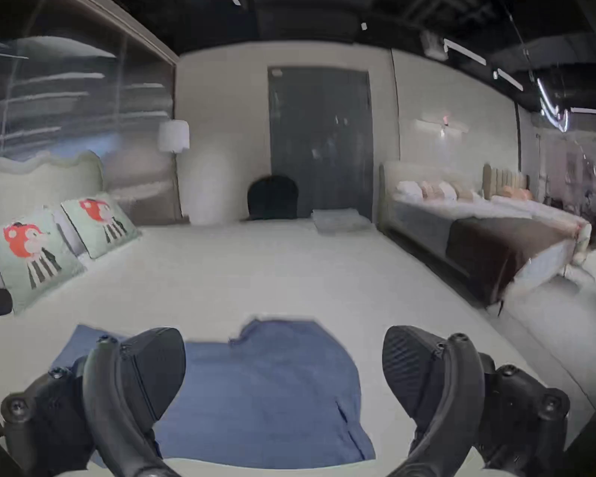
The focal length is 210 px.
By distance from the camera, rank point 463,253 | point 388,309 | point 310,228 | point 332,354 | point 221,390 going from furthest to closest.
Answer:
point 463,253 → point 310,228 → point 388,309 → point 332,354 → point 221,390

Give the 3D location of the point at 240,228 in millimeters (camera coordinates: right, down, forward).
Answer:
(-331, -56, 1200)

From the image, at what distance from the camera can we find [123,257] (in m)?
0.773

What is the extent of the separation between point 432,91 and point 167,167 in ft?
13.595

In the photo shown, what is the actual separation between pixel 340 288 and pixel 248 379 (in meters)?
0.366

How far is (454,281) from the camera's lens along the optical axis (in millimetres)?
1398

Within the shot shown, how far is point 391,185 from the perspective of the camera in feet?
8.719

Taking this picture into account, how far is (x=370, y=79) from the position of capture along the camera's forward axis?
2388 millimetres

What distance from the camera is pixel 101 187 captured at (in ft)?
3.820

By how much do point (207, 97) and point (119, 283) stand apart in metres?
2.776

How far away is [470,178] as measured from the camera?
106.16 inches

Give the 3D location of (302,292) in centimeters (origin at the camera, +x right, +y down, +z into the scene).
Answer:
(1.3, 15.1, 58.1)

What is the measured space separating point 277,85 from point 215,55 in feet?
3.516

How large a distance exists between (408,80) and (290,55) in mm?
1822

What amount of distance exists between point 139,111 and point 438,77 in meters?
4.368

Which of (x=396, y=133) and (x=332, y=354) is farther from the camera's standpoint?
(x=396, y=133)

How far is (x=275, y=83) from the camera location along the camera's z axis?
2.337 m

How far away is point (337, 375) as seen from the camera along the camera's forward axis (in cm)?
30.9

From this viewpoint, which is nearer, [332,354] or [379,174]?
[332,354]

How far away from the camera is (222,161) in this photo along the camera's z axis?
2.594 meters

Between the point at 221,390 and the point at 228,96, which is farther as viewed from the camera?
the point at 228,96

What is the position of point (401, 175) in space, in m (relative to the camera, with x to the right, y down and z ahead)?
(1.439, -0.859, 2.637)

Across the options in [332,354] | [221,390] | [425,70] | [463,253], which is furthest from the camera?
[425,70]
